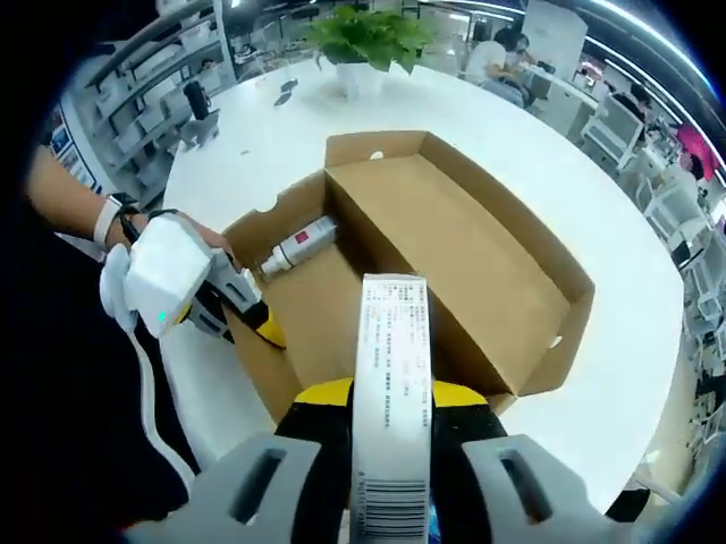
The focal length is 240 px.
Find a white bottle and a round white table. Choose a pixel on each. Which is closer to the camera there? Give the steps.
White bottle: pixel (297, 247), depth ~ 28.5 cm
Round white table: pixel (284, 125), depth ~ 51.5 cm
Depths: 28.5 < 51.5
Closer: white bottle
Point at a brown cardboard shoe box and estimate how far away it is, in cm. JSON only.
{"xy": [454, 244], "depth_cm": 22.7}
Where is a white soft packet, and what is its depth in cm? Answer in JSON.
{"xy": [391, 340], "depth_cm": 9.8}
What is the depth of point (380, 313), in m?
0.107
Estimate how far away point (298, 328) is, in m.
0.268
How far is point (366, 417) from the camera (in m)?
0.072
